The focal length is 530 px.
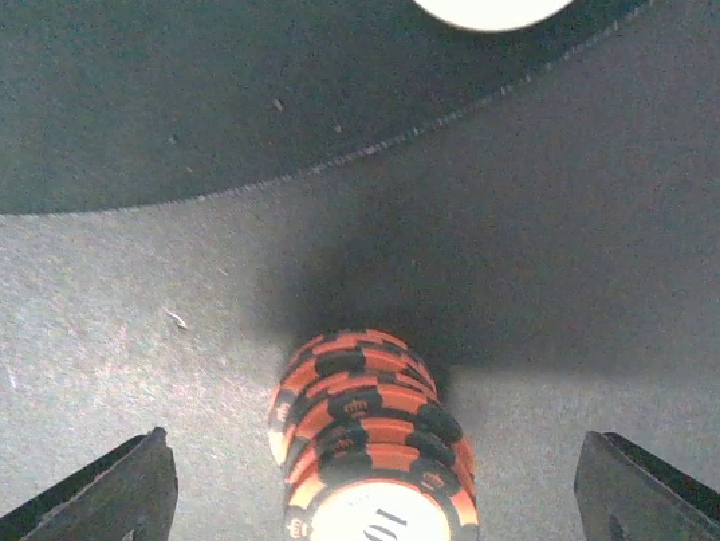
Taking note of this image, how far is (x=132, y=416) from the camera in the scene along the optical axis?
0.133 meters

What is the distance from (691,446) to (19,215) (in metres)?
0.172

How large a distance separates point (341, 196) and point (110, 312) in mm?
63

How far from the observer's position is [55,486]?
69 mm

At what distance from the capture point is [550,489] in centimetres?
13.5

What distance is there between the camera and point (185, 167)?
0.115m

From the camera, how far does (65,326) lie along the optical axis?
12.7 centimetres

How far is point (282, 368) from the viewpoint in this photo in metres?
0.129

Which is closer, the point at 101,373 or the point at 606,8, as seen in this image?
the point at 606,8

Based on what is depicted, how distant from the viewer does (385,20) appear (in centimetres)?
10.7

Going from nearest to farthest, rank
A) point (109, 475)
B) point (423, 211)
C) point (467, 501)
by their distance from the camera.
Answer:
point (109, 475) → point (467, 501) → point (423, 211)

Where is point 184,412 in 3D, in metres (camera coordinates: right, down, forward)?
(-0.045, 0.036, 0.132)

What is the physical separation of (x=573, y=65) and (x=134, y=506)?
11.6 cm

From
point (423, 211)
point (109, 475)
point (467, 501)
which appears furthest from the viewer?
point (423, 211)

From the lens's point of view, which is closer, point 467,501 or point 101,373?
point 467,501

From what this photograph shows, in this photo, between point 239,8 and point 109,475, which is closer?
point 109,475

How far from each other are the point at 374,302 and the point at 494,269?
29 millimetres

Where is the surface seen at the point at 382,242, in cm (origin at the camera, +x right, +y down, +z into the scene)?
(0.5, -0.6, 12.0)

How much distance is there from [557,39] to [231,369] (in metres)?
0.104

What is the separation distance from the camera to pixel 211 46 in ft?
0.358

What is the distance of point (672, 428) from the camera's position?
0.426 ft

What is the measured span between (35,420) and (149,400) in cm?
3.1

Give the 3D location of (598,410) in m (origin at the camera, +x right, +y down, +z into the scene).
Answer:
(0.059, 0.035, 0.129)
